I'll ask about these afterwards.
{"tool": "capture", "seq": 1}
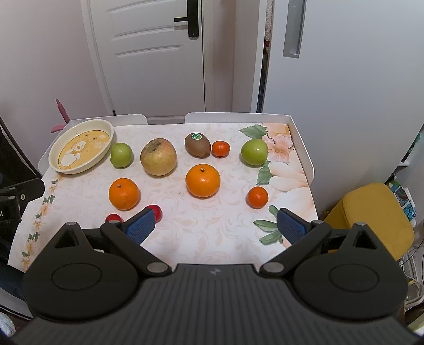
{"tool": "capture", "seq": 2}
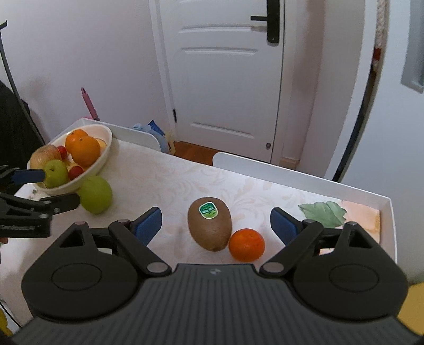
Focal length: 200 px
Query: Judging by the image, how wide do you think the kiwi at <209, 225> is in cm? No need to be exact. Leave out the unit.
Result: 5
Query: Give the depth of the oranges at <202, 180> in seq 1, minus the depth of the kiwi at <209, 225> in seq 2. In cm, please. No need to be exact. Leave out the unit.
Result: 13
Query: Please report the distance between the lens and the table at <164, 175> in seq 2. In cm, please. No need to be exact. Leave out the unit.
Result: 31
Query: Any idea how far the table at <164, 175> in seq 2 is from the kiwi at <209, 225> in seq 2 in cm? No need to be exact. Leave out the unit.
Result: 14
